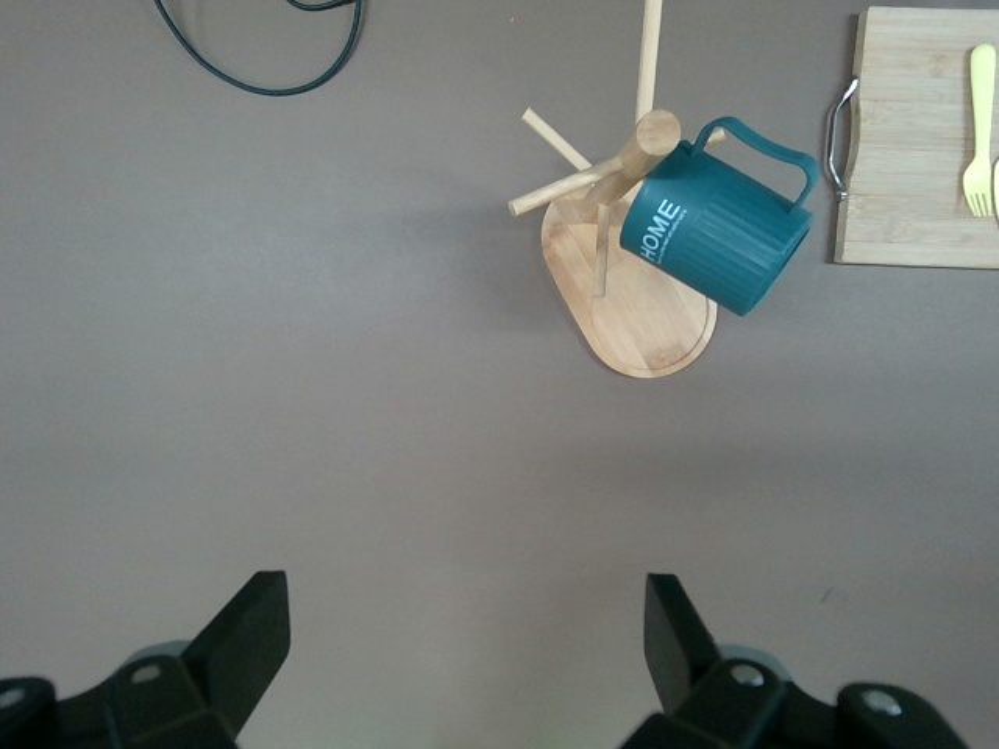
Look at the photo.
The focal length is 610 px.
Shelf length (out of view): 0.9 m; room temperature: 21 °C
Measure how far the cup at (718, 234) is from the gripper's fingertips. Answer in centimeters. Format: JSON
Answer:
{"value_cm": 29.1}
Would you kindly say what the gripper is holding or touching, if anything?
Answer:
Nothing; it is open and empty.
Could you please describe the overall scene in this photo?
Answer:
A wooden stand with several pegs sits on a plain grey surface, with a teal mug hanging from it. To the right is a wooden board with a metal handle and a pale yellow fork on it, and a dark cable loops in at the top left. Two black gripper fingers reach in from the bottom edge.
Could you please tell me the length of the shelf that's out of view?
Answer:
0.9 m
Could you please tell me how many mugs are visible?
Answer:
Just one.
